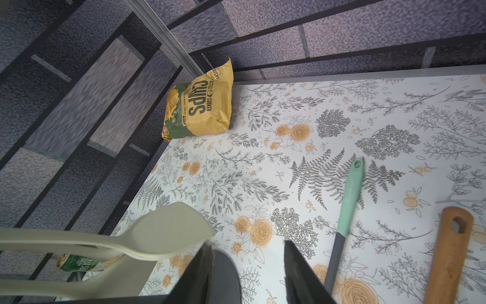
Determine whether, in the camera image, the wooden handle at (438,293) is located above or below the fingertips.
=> below
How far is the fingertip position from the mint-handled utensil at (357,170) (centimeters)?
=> ~23.6 cm
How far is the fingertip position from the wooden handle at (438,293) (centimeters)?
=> ~21.1 cm
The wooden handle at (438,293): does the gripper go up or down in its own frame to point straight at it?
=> down
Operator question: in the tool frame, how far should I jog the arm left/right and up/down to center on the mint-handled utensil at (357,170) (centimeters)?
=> right by 16.7 cm, down by 4.9 cm
